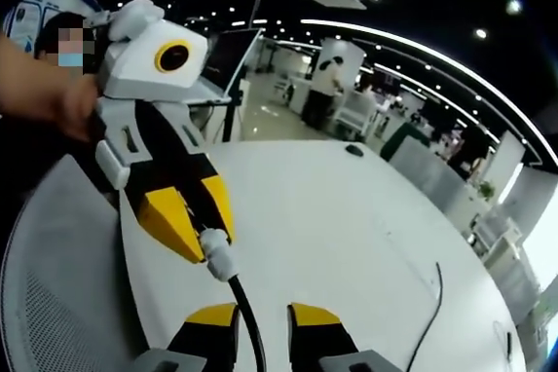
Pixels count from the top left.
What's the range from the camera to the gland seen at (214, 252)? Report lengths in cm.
Estimated at 12 cm.

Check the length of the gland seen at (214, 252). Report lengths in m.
I make the gland seen at (214, 252) about 0.03 m.

